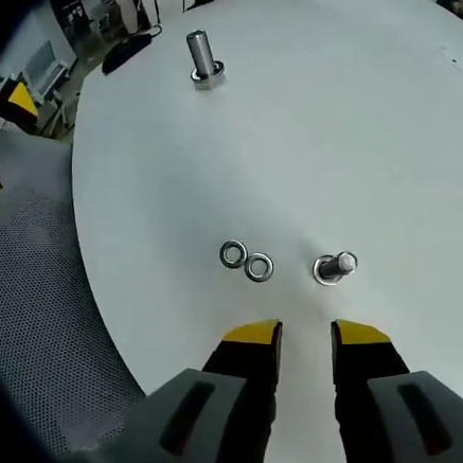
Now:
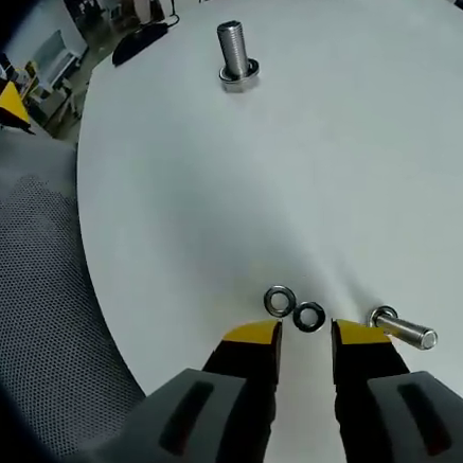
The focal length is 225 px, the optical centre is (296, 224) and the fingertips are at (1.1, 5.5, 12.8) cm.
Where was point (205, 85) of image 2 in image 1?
[179, 86]
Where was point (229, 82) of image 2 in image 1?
[199, 81]
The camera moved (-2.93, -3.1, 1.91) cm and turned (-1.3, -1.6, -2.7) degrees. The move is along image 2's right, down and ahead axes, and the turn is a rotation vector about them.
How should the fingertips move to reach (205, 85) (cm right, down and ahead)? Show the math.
In image 1: (179, 86)
Lens distortion: too large to triangulate
Depth ≈ 18.0 cm
Right of the camera ≈ -9.2 cm
Down from the camera ≈ -14.0 cm
From the fingertips = (right, down, depth) - fingertips = (-9.2, -14.0, 18.0) - (1.1, 5.5, 12.8) = (-10.3, -19.5, 5.2) cm
Would closing now pinch that exact spot? no
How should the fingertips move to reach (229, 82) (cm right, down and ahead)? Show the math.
In image 1: (199, 81)
Lens distortion: too large to triangulate
Depth ≈ 16.1 cm
Right of the camera ≈ -5.9 cm
Down from the camera ≈ -12.4 cm
From the fingertips = (right, down, depth) - fingertips = (-5.9, -12.4, 16.1) - (1.1, 5.5, 12.8) = (-7.0, -17.9, 3.3) cm
Would closing now pinch that exact spot? no
